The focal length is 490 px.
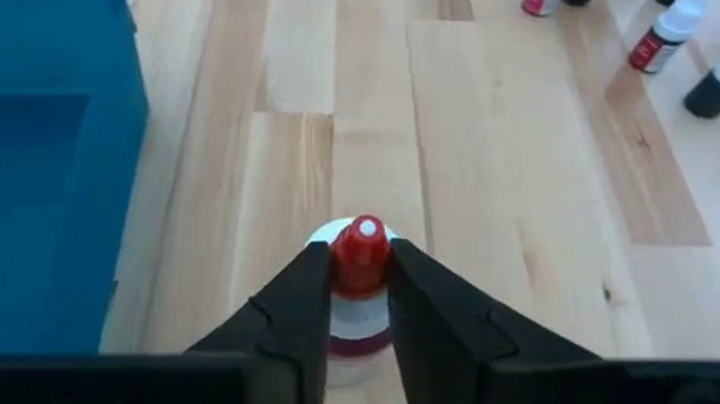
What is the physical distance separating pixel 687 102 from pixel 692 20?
0.044m

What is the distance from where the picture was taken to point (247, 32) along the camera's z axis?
0.290 metres

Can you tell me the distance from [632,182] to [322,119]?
0.524 ft

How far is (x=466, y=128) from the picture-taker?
0.264m

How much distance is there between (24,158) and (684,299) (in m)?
0.318

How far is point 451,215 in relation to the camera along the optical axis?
236mm

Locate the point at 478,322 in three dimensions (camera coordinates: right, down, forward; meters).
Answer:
(0.016, 0.017, 0.070)

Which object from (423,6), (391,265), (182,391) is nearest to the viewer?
(182,391)

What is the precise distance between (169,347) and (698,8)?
0.307 metres

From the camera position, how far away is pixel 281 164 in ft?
0.799

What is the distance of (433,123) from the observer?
264mm

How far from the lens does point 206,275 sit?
21.2cm

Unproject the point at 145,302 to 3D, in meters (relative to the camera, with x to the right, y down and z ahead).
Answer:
(-0.092, 0.043, 0.203)

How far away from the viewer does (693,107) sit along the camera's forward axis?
0.914 feet

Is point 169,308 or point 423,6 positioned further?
point 423,6

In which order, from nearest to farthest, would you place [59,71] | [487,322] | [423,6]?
[487,322], [59,71], [423,6]

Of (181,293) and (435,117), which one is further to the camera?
(435,117)

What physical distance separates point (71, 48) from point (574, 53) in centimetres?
28.5

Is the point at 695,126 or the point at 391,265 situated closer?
the point at 391,265

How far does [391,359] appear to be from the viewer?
20.0cm

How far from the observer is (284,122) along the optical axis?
257 mm

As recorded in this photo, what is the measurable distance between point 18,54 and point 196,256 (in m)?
0.145

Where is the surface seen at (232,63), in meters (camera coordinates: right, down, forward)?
(-0.075, -0.081, 0.276)
